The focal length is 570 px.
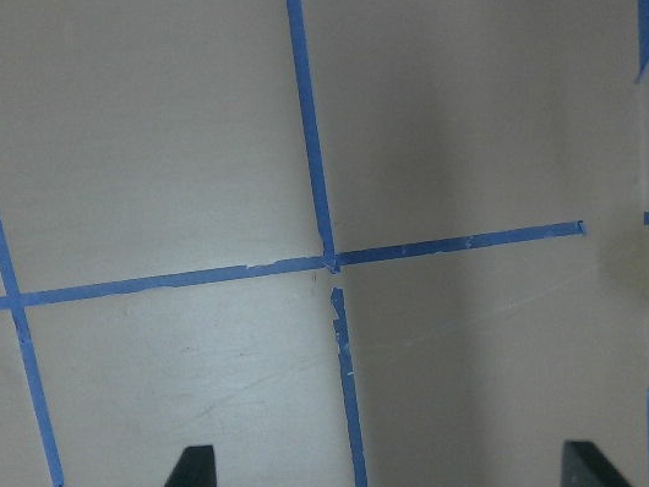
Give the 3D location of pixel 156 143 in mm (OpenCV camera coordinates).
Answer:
(-121, -72, 414)

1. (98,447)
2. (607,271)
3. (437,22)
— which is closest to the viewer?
(437,22)

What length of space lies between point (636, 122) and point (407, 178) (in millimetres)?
171

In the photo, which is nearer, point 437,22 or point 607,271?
point 437,22

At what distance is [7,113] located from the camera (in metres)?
0.411

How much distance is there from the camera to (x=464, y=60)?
0.402m

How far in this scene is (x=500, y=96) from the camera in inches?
15.98

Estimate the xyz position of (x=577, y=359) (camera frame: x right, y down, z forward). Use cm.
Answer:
(19.9, 9.1, 43.9)

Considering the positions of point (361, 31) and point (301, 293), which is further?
point (301, 293)

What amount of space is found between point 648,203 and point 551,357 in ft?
0.451

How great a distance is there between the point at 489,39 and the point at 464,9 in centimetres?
2.7

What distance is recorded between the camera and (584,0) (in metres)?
0.394

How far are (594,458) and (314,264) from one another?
1.016ft

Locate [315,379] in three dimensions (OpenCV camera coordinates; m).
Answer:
(-0.007, 0.107, 0.444)

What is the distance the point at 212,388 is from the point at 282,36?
0.269 meters

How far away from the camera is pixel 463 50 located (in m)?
0.401

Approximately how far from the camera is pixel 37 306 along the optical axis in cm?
43.6

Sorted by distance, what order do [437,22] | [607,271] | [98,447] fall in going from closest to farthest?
[437,22]
[607,271]
[98,447]

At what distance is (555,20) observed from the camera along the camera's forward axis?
1.301 feet

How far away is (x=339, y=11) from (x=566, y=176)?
203 millimetres

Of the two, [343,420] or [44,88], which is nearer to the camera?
[44,88]

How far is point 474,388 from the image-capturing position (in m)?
0.444

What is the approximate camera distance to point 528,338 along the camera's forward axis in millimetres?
437
